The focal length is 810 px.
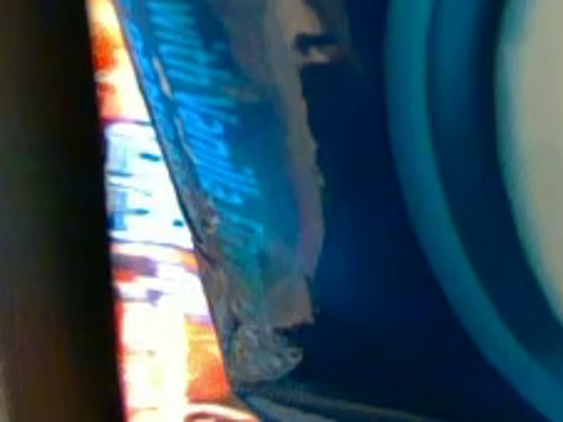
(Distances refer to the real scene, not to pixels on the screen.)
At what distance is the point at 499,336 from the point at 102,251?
0.16m

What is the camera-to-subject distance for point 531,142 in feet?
0.17

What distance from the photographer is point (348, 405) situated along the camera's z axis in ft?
0.20

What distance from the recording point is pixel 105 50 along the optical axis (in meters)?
0.18

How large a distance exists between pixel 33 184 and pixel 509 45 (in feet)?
0.49

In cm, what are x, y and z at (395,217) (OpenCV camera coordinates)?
(0.8, 0.0, 5.4)

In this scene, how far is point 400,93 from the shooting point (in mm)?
52

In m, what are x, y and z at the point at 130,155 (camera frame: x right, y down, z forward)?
(-0.031, -0.012, 0.181)

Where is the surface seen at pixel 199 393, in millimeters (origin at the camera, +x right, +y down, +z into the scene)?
(-17, 40, 194)

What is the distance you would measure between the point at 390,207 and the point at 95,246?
155 millimetres

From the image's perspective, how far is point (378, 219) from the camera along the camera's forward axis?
0.06 m

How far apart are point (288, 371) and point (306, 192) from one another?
0.048ft

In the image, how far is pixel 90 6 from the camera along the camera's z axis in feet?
0.63

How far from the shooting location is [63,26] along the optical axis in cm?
18.9

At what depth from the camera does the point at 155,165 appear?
17.8 centimetres

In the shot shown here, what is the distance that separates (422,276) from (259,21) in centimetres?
2.0

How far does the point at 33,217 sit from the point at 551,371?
146 mm

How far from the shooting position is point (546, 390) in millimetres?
56
